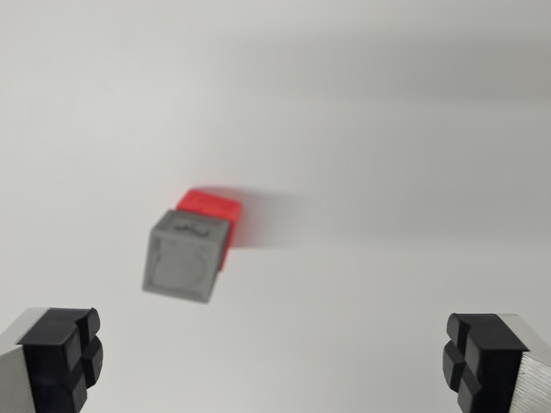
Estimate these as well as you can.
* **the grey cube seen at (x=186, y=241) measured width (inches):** 2.2
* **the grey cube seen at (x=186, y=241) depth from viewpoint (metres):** 0.341
